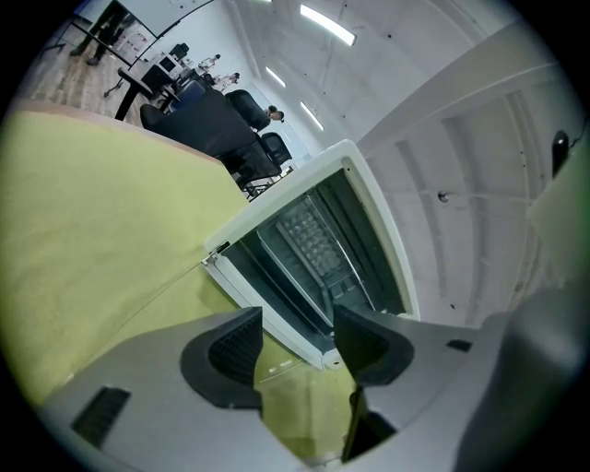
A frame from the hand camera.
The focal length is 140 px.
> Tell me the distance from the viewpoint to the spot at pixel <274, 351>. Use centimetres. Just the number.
20.8
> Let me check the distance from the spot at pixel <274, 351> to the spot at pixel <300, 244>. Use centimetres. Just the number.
31.7
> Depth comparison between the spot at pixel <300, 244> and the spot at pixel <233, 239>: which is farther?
spot at pixel <300, 244>
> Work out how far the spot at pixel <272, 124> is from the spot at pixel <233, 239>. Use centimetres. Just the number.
564.7
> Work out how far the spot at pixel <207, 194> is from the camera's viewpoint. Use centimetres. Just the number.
31.5
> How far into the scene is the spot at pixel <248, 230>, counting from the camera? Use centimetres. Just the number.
19.4
